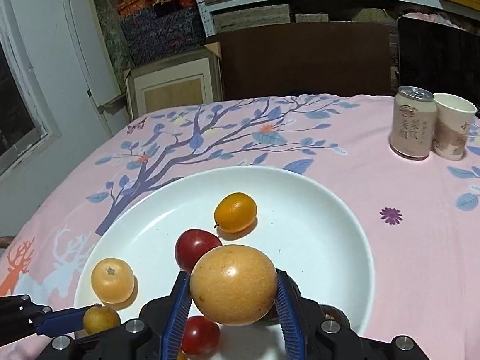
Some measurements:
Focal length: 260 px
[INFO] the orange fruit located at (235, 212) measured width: 4.0 centimeters
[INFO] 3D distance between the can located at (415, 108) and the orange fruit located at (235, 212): 26.2 centimeters
